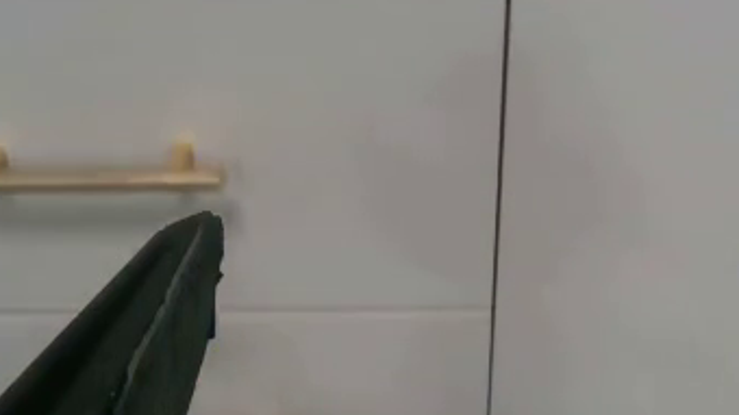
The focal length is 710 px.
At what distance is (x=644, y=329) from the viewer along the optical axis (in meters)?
0.416

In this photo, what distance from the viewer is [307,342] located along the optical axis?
427 millimetres

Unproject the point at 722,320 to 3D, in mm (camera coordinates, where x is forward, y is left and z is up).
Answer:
(408, -216, -69)

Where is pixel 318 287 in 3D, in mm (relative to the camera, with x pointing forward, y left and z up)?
(400, 28, -46)

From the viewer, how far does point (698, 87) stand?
31.1 cm

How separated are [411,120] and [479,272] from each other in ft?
0.341

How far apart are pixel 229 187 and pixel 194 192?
0.018 meters

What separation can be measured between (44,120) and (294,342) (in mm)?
180

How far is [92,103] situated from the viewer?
0.334 metres

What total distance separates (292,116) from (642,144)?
167mm

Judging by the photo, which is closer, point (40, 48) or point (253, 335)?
point (40, 48)

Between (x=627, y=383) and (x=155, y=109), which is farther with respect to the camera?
(x=627, y=383)

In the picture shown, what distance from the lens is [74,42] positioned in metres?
0.315

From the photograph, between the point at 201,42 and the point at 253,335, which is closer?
the point at 201,42

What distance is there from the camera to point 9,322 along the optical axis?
425mm

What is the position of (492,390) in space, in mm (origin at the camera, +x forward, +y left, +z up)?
(452, -81, -120)

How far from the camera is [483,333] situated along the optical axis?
418mm

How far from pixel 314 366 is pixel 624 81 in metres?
0.250

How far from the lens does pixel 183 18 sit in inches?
12.05

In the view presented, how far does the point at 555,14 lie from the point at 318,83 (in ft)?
0.350

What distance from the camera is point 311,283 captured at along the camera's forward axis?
398 mm
